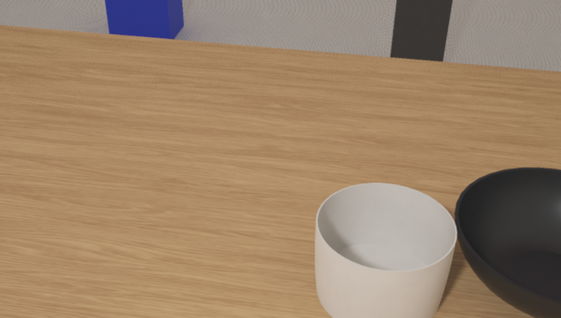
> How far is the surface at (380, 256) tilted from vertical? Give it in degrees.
90
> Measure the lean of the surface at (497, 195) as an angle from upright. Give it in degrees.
25
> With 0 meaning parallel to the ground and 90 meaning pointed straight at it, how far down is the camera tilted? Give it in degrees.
34
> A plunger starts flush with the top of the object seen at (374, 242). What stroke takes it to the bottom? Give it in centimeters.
6.3
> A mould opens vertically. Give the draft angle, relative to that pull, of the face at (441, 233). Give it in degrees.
1
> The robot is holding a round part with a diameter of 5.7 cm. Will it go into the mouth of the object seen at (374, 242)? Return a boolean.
True
